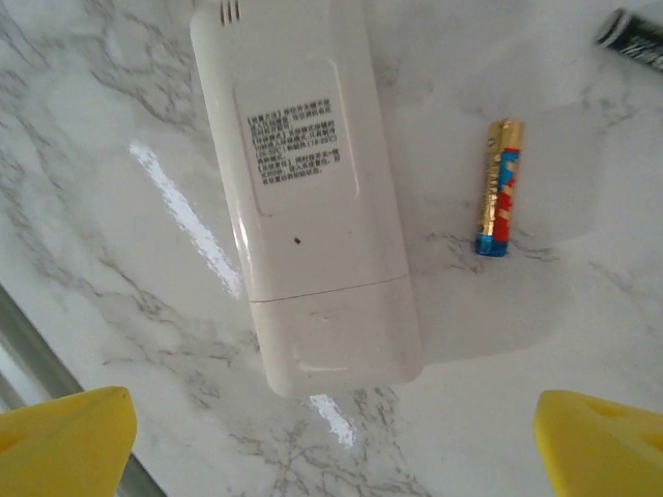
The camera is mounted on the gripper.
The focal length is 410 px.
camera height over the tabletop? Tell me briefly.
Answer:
The camera is at 0.141 meters.
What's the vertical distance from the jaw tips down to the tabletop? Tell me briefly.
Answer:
I'd estimate 0.054 meters.
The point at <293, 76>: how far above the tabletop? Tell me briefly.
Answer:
It's 0.016 meters up.
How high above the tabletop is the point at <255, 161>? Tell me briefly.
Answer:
It's 0.018 meters up.
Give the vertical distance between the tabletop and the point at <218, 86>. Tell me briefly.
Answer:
It's 0.018 meters up.
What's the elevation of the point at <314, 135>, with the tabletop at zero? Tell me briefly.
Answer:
It's 0.017 meters up.
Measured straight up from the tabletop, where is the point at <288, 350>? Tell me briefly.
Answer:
It's 0.017 meters up.
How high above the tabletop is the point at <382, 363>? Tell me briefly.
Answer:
It's 0.016 meters up.
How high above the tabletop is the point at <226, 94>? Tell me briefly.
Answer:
Its height is 0.018 meters.
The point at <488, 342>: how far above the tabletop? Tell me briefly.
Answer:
Its height is 0.000 meters.
